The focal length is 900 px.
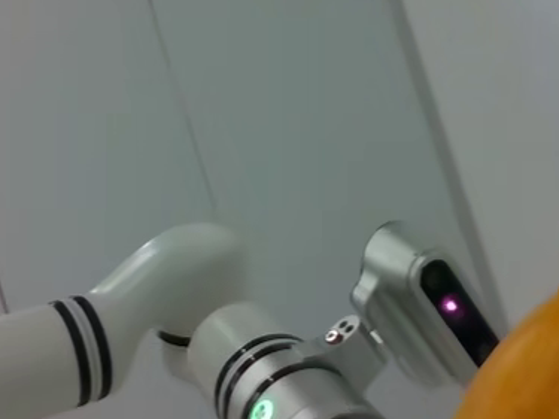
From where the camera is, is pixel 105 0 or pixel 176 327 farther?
pixel 105 0

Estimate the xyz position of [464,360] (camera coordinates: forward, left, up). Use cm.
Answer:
(40.1, -8.2, -6.7)

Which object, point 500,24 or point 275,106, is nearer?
point 500,24

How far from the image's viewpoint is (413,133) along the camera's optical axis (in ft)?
4.567

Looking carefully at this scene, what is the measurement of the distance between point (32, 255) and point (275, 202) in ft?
1.321

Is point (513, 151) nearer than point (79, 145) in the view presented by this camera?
Yes

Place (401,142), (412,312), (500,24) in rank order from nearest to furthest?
(412,312)
(500,24)
(401,142)

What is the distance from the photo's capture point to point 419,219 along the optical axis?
1.401 metres

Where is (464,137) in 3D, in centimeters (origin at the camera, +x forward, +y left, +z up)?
(126.6, -26.0, 10.1)

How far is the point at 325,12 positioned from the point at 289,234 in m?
0.351

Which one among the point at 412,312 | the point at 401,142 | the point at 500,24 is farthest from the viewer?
the point at 401,142

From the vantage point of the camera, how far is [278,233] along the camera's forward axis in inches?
56.10

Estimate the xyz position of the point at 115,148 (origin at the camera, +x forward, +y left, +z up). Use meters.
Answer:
(1.441, 0.262, 0.098)

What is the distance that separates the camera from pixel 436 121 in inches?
54.18

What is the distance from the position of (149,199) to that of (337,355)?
105.4cm

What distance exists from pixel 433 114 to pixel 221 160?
0.338 meters

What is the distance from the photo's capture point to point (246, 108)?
141.6cm

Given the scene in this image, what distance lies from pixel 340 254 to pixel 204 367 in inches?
38.62

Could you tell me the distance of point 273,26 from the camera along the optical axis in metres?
1.402

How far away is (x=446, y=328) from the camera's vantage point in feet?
1.319

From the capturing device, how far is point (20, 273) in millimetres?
1463

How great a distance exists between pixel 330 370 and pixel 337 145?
40.00 inches

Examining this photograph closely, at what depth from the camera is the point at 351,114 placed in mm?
1400
